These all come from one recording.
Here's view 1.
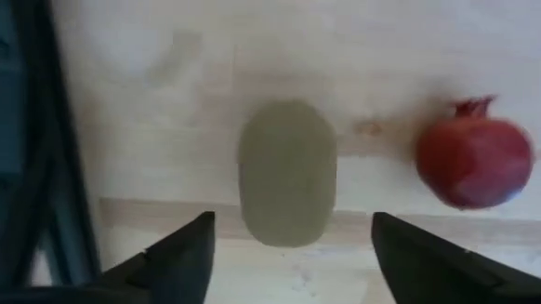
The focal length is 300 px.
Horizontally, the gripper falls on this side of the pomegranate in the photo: left
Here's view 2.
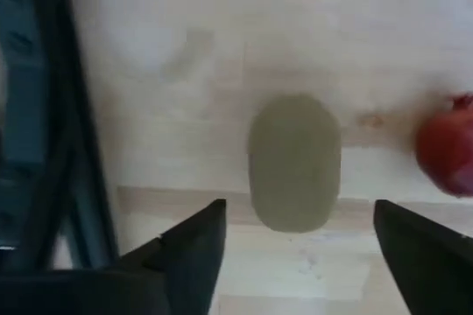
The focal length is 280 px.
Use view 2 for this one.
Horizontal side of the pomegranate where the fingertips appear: left
